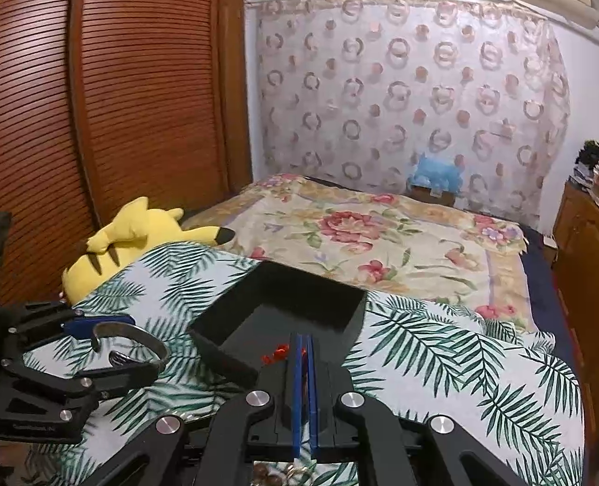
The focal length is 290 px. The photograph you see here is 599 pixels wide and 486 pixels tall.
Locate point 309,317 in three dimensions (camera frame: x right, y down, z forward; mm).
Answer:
(12, 84, 317)

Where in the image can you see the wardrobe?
[73,112]

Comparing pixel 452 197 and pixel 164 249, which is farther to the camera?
pixel 452 197

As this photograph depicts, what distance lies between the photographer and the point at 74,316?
0.165 metres

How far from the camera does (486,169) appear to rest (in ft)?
5.252

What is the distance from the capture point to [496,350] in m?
0.250

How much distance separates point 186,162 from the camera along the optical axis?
1.173 meters

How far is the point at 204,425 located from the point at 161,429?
1.5 centimetres

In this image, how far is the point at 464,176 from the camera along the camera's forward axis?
171.5cm

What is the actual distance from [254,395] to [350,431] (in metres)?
0.030

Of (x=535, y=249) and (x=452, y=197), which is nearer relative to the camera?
(x=535, y=249)

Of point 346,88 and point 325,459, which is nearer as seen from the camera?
point 325,459

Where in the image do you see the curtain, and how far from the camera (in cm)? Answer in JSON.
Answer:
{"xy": [398, 93], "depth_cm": 169.1}

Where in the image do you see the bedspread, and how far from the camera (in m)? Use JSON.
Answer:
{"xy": [376, 236], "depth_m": 1.062}

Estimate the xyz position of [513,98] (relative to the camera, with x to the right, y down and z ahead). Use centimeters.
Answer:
(136.2, -98.8, 129.2)

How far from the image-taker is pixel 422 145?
5.861 ft

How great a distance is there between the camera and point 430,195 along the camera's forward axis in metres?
1.691

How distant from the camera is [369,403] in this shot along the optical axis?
2.81 inches

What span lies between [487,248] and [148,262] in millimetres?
1148

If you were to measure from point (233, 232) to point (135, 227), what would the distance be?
30.3 centimetres
